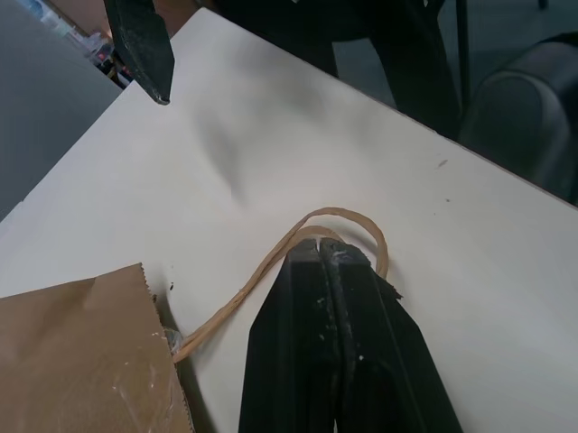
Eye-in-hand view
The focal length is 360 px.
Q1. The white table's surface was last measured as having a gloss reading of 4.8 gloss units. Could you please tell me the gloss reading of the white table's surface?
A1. 4.8 gloss units

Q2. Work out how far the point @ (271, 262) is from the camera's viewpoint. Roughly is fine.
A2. 16 cm or so.

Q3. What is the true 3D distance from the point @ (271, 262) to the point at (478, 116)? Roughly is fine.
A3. About 24 cm apart.

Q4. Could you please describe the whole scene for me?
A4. A white tabletop runs diagonally across the view, with a brown cardboard-like piece at the lower left and a tan cord-like loop lying near the middle. Black gripper fingers reach in from the bottom, and another dark pointed part hangs at the upper left. Beyond the table there are dark shapes and a grey area.

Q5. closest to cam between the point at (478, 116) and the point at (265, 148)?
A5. The nearer one is the point at (265, 148).

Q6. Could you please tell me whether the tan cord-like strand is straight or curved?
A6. It is curved into a loop at one end.

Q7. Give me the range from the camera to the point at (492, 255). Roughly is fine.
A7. The depth is 12 cm.

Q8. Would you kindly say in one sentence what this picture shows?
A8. It shows a close view of a white table with a black gripper over a tan cord-like loop, beside a brown piece that looks like cardboard or paper.

